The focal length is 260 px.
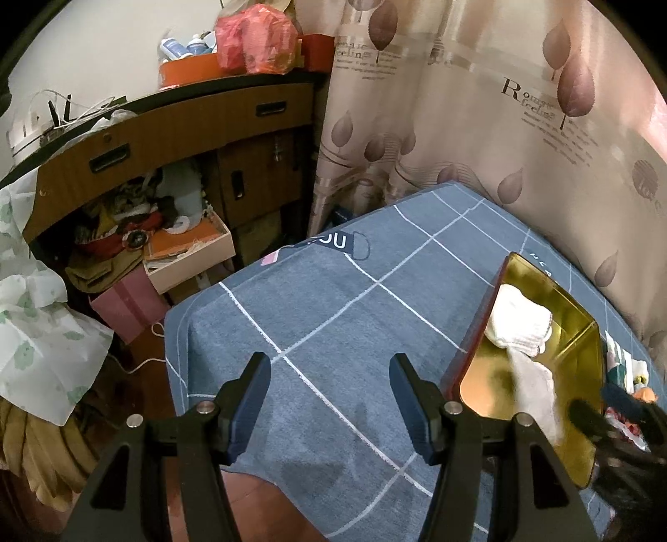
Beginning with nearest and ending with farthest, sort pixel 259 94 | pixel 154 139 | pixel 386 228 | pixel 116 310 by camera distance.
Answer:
pixel 386 228, pixel 154 139, pixel 259 94, pixel 116 310

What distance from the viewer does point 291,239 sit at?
3.256 ft

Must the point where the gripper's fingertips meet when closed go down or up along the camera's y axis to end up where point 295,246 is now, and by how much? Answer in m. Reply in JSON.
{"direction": "up", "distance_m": 0.079}

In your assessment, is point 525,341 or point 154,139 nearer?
point 525,341

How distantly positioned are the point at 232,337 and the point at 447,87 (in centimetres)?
57.6

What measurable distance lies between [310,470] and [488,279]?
303 mm

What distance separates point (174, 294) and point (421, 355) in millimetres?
774

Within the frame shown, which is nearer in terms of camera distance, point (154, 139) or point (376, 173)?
point (154, 139)

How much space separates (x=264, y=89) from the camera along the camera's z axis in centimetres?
48.5

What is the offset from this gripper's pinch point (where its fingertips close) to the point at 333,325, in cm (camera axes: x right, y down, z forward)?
(0.4, -0.2, 8.8)

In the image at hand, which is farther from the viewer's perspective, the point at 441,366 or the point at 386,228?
the point at 386,228

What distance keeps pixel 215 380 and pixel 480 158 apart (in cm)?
60.3

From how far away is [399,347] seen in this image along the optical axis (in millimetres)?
210

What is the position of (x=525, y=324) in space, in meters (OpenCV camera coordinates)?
(0.196, 0.037, 0.199)

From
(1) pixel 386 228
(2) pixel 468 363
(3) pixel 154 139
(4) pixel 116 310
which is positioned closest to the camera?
(2) pixel 468 363

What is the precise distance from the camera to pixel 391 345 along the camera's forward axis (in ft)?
0.692

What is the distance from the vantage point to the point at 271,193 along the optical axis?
0.764 m

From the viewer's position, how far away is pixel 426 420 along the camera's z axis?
0.227ft

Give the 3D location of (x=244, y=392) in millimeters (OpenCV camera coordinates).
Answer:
(-31, 38, 84)

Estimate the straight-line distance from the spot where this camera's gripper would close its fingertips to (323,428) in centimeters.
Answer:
6.7

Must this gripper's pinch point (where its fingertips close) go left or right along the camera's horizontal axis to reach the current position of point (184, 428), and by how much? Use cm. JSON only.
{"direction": "left", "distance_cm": 4.4}

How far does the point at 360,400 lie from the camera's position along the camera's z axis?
174 millimetres

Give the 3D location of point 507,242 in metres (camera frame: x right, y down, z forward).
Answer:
(0.315, -0.080, 0.367)

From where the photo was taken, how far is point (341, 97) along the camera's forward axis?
0.446m

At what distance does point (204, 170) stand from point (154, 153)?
28.8 cm

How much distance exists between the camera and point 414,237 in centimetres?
31.9

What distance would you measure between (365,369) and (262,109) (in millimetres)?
647
